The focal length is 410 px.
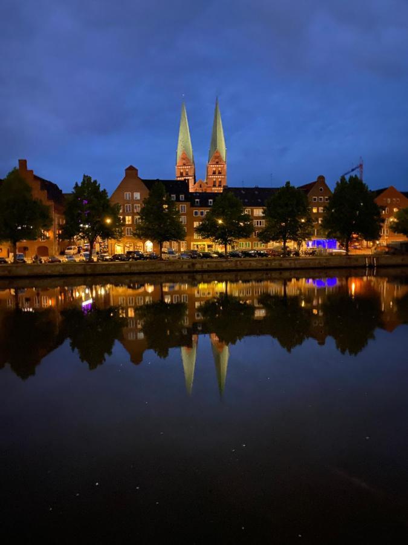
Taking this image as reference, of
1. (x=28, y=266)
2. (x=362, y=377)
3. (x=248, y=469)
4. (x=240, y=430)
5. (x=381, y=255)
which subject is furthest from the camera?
(x=381, y=255)

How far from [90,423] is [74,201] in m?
63.2

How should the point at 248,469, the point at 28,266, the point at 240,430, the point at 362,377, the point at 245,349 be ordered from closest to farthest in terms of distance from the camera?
1. the point at 248,469
2. the point at 240,430
3. the point at 362,377
4. the point at 245,349
5. the point at 28,266

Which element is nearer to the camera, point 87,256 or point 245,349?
point 245,349

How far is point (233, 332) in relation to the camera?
76.2 feet

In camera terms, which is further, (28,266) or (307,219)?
(307,219)

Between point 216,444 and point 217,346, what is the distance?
9.96m

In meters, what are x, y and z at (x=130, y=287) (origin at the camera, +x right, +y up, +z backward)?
(-8.74, -1.83, -48.72)

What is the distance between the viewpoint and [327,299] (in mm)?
36031

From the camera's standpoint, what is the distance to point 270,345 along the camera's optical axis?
66.6ft

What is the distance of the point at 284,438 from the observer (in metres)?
10.6

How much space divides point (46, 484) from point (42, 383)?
279 inches

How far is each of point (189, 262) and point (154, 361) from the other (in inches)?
1958

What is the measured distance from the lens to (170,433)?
11016 mm

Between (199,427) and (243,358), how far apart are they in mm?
6959

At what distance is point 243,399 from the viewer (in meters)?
13.3

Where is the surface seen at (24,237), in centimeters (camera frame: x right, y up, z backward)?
(-2889, 569, -6612)

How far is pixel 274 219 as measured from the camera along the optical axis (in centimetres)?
7838

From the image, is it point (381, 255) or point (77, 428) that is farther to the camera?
point (381, 255)

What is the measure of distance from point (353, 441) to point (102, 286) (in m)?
43.3

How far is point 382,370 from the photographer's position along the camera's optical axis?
16109mm

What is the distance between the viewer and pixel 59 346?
69.2 feet

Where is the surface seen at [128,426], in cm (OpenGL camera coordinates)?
(-213, -434, -1158)
